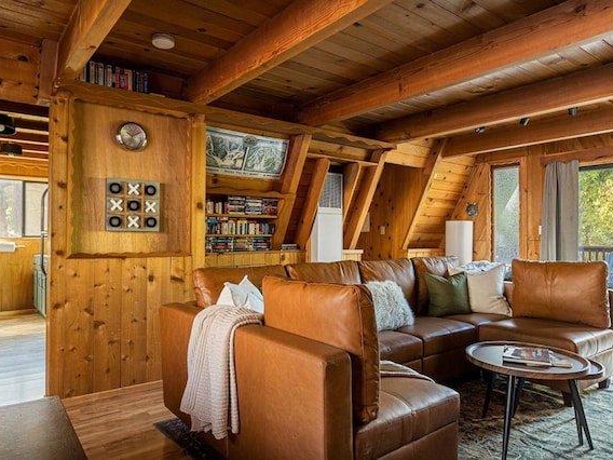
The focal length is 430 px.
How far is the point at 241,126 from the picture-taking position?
4001 millimetres

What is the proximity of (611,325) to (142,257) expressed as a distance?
3729 millimetres

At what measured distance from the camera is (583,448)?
2.37m

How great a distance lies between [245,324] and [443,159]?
462 cm

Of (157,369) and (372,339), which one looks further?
(157,369)

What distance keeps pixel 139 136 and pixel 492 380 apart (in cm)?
309

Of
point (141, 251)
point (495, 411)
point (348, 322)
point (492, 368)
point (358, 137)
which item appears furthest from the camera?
point (358, 137)

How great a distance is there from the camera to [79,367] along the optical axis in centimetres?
311

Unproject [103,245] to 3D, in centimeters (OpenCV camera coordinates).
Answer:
(-156, 12, 327)

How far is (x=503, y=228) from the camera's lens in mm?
6152

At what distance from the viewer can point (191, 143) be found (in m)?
3.64

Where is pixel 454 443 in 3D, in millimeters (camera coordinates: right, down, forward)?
(675, 970, 1971)

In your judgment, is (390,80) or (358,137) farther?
(358,137)

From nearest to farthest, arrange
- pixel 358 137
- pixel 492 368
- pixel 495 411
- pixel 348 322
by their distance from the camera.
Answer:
pixel 348 322, pixel 492 368, pixel 495 411, pixel 358 137

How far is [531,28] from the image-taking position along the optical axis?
261cm

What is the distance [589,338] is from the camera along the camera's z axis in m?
3.10

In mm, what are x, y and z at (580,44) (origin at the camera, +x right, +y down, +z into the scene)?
(1572, -1065, 2503)

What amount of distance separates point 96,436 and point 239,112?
2.68 metres

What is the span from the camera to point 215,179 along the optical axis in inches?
162

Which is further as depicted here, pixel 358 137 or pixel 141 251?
pixel 358 137

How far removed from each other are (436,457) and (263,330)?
93cm

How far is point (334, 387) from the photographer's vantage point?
1.54 meters

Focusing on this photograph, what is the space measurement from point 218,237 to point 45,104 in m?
1.81
